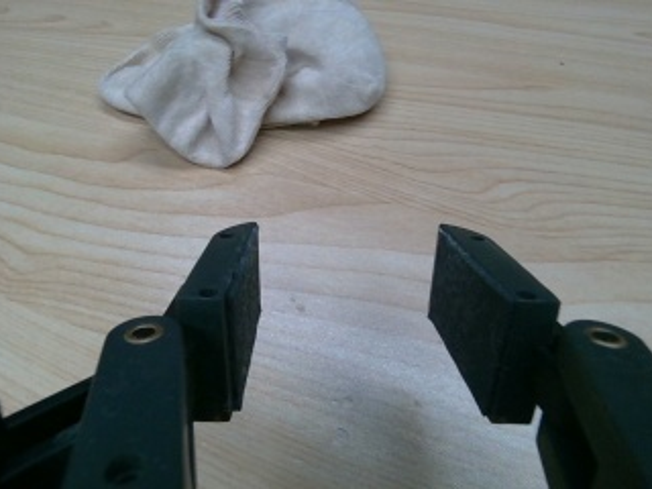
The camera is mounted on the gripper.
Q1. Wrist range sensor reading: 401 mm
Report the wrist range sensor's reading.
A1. The wrist range sensor reads 401 mm.

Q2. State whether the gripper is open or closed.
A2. The gripper is open, with a wide gap between its two jaws.

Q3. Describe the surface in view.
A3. It is a flat, light-coloured surface with a wood-grain pattern.

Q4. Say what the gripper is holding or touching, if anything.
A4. The gripper isn't holding anything between its jaws.

Q5. Depth reading at the point at column 496, row 388?
A5. ~77 millimetres

Q6. For this image, is the camera closer to the crumpled beige cloth near column 251, row 78 or not, when compared with the point at column 369, row 359?
A6. no

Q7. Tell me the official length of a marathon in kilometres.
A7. A marathon is officially 42.195 kilometres long.

